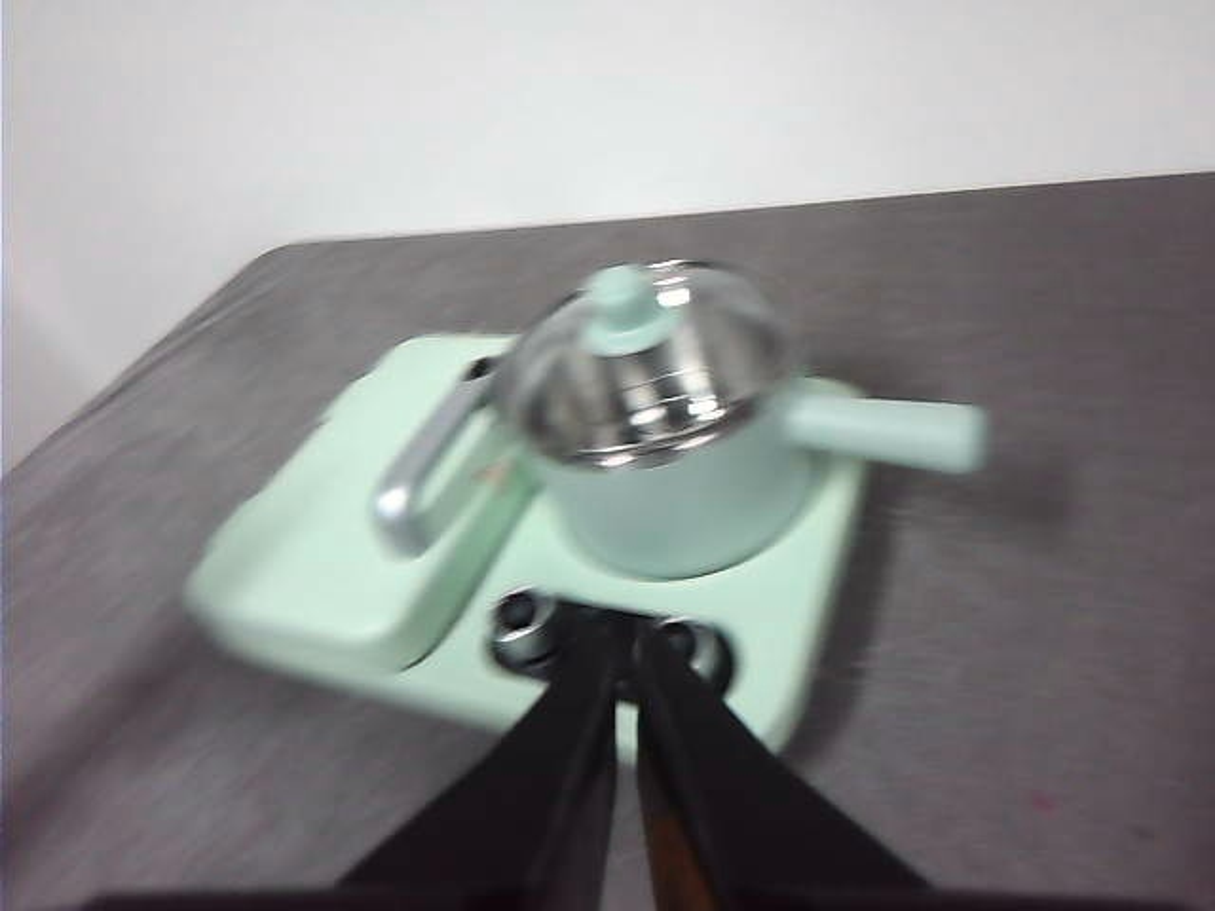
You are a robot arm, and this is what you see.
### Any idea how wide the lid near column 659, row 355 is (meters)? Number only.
0.140

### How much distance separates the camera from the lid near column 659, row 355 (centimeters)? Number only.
43.4

